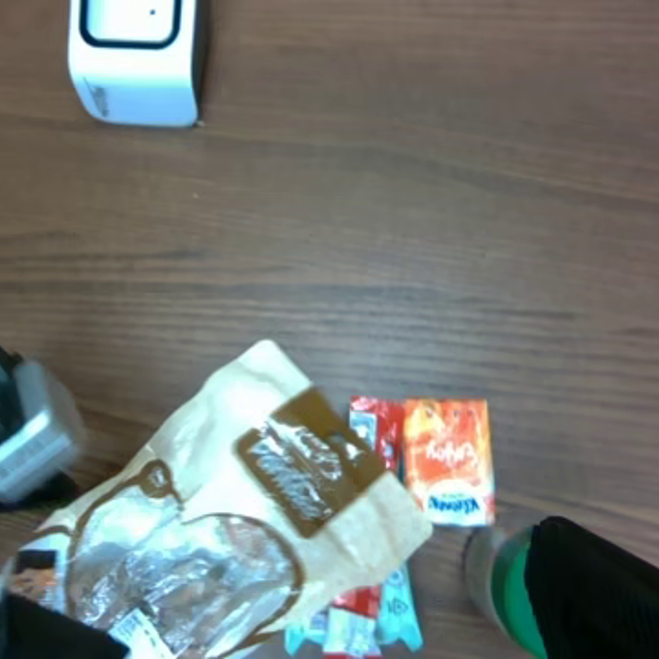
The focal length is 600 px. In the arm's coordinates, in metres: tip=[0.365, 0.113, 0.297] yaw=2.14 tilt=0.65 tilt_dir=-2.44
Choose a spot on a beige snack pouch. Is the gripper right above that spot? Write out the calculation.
Beige snack pouch: pixel (196, 557)
Going straight down, the gripper lands at: (289, 481)
Error right in the image ≈ -0.057 m
Error up in the image ≈ -0.046 m
Image right, in the arm's axes = (cos(yaw), sin(yaw)) = (cos(2.14), sin(2.14)) = (-0.539, 0.842)
Image up, in the arm's axes = (-sin(yaw), cos(yaw)) = (-0.842, -0.539)
Move = error right × image right + error up × image up = -0.057 × (-0.539, 0.842) + (-0.046) × (-0.842, -0.539) = (0.069, -0.023) m
Target = tip + move = (0.365, 0.113) + (0.069, -0.023) = (0.434, 0.090) m
Distance to move = √(0.069² + (-0.023)²) = 0.073 m
Lined up (within 0.02 m)? 0.073 ≥ 0.02, so no
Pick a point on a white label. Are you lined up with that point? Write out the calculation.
White label: pixel (134, 630)
Going straight down, the gripper lands at: (289, 481)
Error right in the image ≈ -0.093 m
Error up in the image ≈ -0.089 m
Image right, in the arm's axes = (cos(yaw), sin(yaw)) = (cos(2.14), sin(2.14)) = (-0.539, 0.842)
Image up, in the arm's axes = (-sin(yaw), cos(yaw)) = (-0.842, -0.539)
Move = error right × image right + error up × image up = -0.093 × (-0.539, 0.842) + (-0.089) × (-0.842, -0.539) = (0.125, -0.030) m
Target = tip + move = (0.365, 0.113) + (0.125, -0.030) = (0.490, 0.083) m
Distance to move = √(0.125² + (-0.030)²) = 0.129 m
Lined up (within 0.02 m)? 0.129 ≥ 0.02, so no
